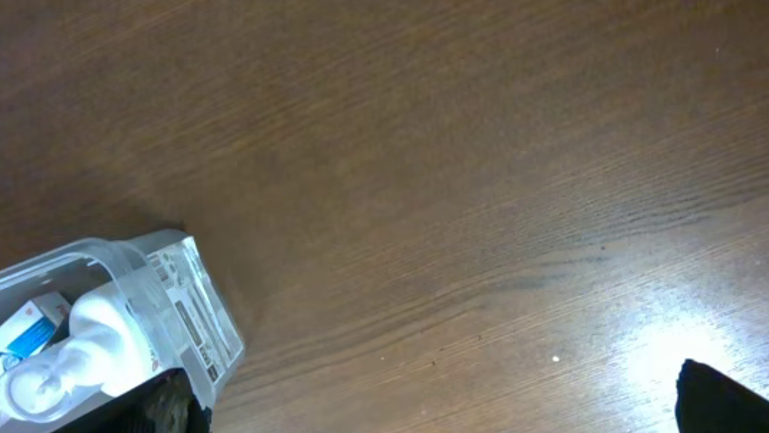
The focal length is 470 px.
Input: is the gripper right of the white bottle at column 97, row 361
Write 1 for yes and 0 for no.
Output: 1
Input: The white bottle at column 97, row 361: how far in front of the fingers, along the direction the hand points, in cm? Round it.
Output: 12
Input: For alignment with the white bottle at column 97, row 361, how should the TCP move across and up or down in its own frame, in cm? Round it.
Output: left by 17 / down by 10
